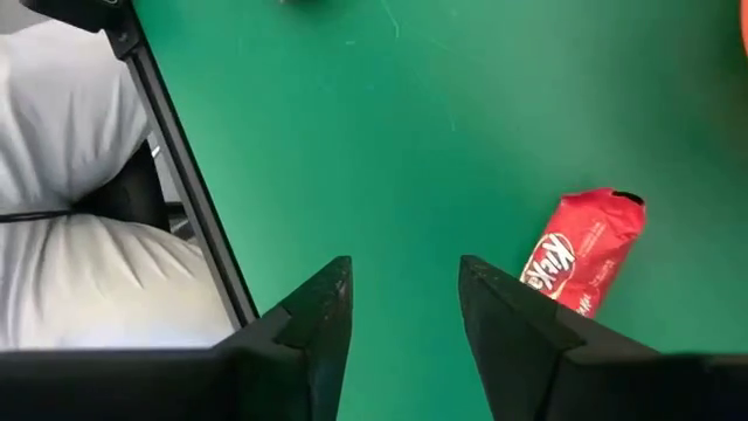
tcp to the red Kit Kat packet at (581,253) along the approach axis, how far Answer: 4.3 centimetres.
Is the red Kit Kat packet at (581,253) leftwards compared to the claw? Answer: No.
